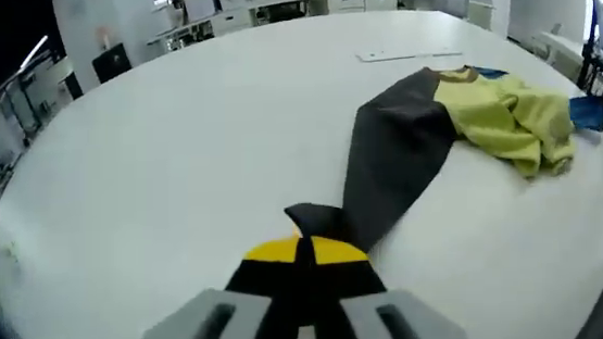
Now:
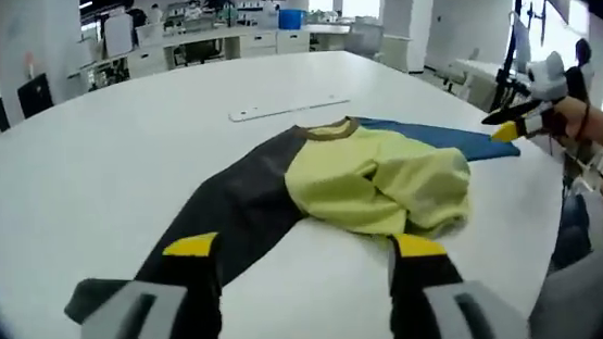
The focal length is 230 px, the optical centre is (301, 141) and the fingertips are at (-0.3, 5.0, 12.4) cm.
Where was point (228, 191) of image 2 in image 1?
[389, 115]
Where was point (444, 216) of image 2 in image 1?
[563, 154]
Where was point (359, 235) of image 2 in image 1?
[503, 160]
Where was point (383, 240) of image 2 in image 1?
[523, 166]
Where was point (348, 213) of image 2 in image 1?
[498, 138]
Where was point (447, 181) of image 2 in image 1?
[563, 122]
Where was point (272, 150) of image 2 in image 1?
[412, 86]
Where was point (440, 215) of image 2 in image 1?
[560, 153]
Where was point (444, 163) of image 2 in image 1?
[562, 105]
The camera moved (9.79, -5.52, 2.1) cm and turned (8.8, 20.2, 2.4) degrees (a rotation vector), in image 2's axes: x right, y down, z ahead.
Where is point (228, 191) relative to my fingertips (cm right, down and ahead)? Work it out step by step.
Same point in image 1: (389, 115)
Lens distortion: too large to triangulate
Depth ≈ 28.3 cm
Right of the camera ≈ -9.5 cm
Down from the camera ≈ 6.5 cm
From the fingertips = (right, down, depth) - fingertips = (-9.5, 6.5, 28.3) - (-0.3, 5.0, 12.4) = (-9.2, 1.5, 15.9) cm
Between the fingers? no
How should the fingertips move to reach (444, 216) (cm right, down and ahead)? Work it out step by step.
Same point in image 1: (563, 154)
Lens distortion: too large to triangulate
Depth ≈ 22.7 cm
Right of the camera ≈ 17.2 cm
Down from the camera ≈ 9.1 cm
From the fingertips = (right, down, depth) - fingertips = (17.2, 9.1, 22.7) - (-0.3, 5.0, 12.4) = (17.5, 4.1, 10.3) cm
Between the fingers? no
